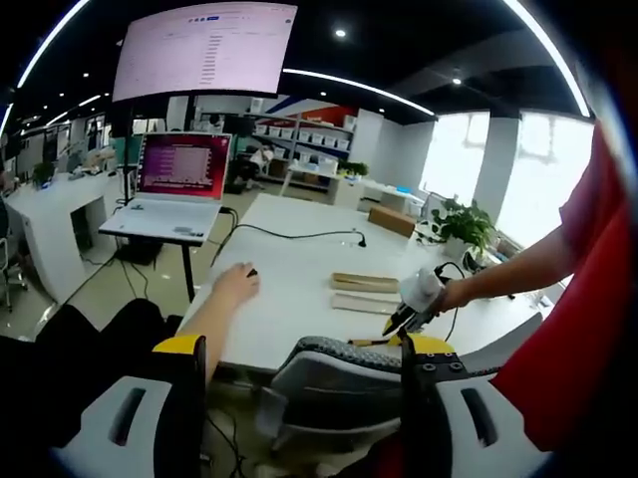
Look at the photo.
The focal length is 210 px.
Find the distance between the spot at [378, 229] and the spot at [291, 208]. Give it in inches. 20.2
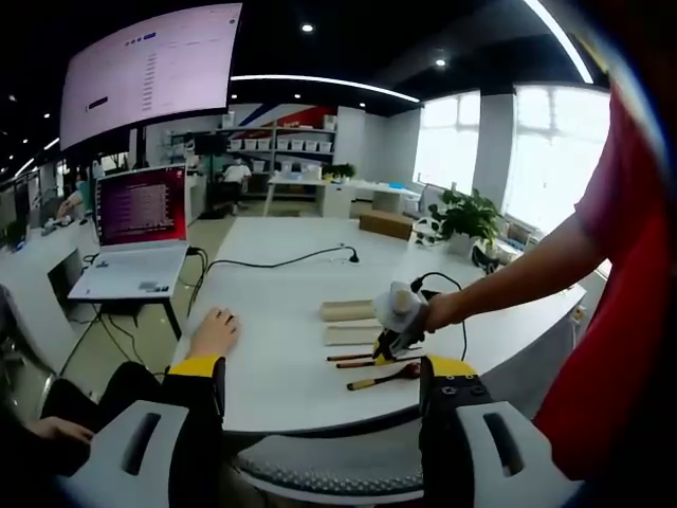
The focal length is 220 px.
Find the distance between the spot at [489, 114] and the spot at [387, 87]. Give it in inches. 103.2
